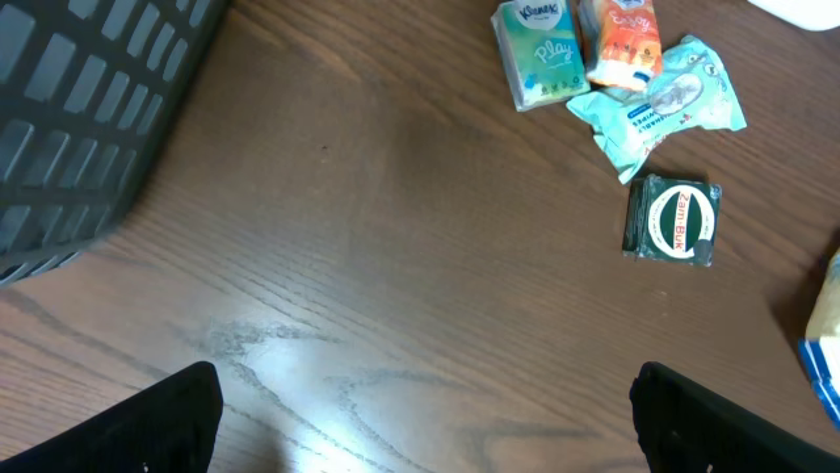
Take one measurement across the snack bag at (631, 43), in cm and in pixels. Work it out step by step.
Actual size ≈ 4.8 cm
Endpoints: (586, 47), (660, 42)
Size in pixels = √((660 − 586)² + (47 − 42)²) = 74 px
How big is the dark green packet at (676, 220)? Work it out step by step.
Actual size ≈ 6.5 cm
Endpoints: (628, 213), (715, 226)
Size in pixels = √((715 − 628)² + (226 − 213)²) = 88 px
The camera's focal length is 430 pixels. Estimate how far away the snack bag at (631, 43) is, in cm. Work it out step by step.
Depth = focal length × actual size / size in pixels = 430 × 4.8 / 74 = 27.9 cm
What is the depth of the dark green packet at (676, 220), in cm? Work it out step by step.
Depth = focal length × actual size / size in pixels = 430 × 6.5 / 88 = 31.8 cm
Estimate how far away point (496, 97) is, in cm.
32.6
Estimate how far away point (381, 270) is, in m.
0.320
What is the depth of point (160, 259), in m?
0.301
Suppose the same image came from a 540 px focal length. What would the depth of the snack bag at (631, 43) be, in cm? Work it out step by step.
Depth = focal length × actual size / size in pixels = 540 × 4.8 / 74 = 35.0 cm
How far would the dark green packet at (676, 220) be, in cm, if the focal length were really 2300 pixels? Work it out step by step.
Depth = focal length × actual size / size in pixels = 2300 × 6.5 / 88 = 169.9 cm
